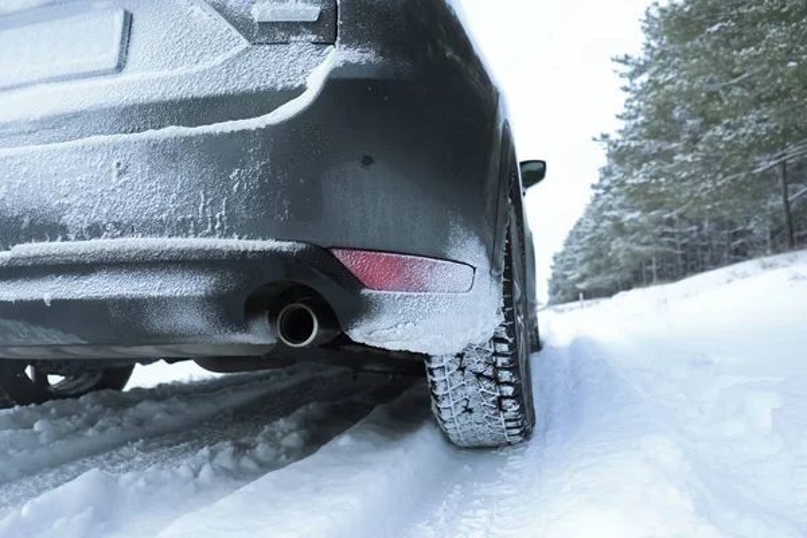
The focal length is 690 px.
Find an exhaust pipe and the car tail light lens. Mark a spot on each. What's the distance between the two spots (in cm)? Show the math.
Exhaust pipe: at (305, 324), depth ~ 123.5 cm
Car tail light lens: at (406, 272), depth ~ 115.5 cm
Offset across the image ~ 20.4 cm
Depth offset = 123.5 - 115.5 = 8.0 cm
Distance = sqrt(offset across the image**2 + depth offset**2) = sqrt(20.4**2 + 8.0**2) = 21.9 cm
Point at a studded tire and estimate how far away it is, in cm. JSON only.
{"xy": [491, 370], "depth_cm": 144.9}
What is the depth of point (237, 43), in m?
1.12
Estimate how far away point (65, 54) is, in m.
1.17
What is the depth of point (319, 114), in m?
1.09
